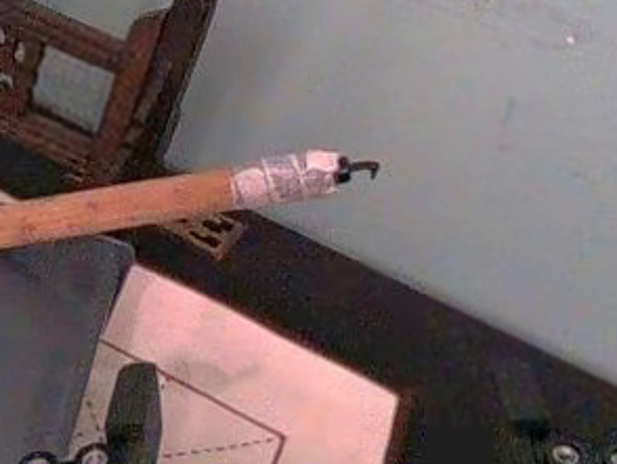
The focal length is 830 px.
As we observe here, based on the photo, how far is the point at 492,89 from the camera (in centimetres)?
40.0

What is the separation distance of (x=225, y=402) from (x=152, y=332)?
43 mm

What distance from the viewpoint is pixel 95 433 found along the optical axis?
0.297 meters

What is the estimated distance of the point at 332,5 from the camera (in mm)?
400

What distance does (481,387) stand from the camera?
40.7 centimetres

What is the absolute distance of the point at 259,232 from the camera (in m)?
0.440

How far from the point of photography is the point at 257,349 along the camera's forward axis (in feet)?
1.191

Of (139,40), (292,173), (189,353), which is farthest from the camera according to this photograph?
(189,353)

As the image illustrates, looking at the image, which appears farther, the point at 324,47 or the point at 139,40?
the point at 324,47

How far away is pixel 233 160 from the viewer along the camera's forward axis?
0.454 m

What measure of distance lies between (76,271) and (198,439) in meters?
0.085

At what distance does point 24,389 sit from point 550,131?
0.919ft

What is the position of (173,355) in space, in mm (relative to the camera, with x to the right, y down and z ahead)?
(-55, 49, 342)

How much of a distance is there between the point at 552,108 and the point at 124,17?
0.741ft

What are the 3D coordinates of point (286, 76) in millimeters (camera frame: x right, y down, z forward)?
(-12, -81, 424)

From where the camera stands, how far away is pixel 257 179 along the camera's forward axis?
0.814 feet

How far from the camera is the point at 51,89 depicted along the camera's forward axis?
46.0 cm

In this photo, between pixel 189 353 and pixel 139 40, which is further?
pixel 189 353

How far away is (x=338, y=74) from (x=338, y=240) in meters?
0.095

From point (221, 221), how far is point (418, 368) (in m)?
0.123

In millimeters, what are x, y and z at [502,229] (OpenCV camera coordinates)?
(100, -2, 434)

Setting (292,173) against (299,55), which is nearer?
(292,173)

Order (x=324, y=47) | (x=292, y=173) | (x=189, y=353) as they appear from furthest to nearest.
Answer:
(x=324, y=47), (x=189, y=353), (x=292, y=173)
